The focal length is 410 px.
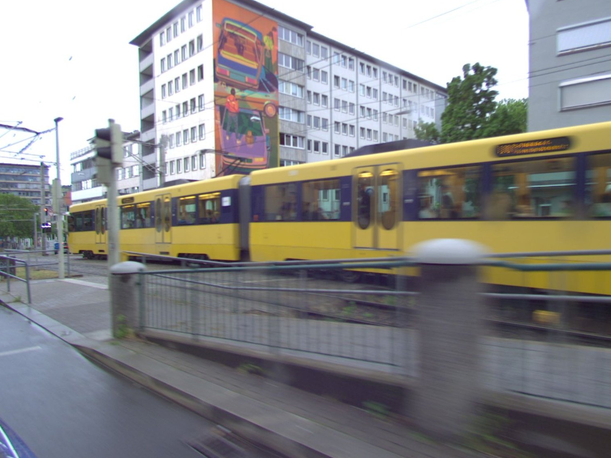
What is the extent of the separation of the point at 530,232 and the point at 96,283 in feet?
44.5

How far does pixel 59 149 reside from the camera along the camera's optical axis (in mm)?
13763

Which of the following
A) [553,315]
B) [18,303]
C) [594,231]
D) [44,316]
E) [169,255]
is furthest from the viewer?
[169,255]

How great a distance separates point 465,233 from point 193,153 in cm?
3657

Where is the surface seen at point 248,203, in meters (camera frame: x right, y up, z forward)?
(-1.95, 0.84, 14.12)

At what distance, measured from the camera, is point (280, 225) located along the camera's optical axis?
1301cm

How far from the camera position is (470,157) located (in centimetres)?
848

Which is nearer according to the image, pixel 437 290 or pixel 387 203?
pixel 437 290

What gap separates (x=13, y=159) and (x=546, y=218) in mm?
27317

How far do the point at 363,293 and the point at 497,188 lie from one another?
4001mm

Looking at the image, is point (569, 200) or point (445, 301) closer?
point (569, 200)

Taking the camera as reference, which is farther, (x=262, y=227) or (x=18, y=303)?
(x=262, y=227)

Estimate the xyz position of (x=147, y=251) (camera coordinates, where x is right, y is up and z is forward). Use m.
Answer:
(-7.20, -0.99, 18.89)

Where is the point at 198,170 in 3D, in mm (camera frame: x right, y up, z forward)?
(-10541, 5602, 40504)

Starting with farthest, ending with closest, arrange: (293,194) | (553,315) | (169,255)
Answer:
(169,255)
(293,194)
(553,315)

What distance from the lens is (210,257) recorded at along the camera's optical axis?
604 inches

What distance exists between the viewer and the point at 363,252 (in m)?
10.4

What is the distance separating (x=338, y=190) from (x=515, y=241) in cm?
708

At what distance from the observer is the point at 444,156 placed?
891cm

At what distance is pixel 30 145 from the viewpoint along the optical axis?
22498 mm

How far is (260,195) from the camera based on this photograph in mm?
13371

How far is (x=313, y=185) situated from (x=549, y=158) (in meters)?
6.10

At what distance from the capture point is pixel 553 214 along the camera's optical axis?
743 cm
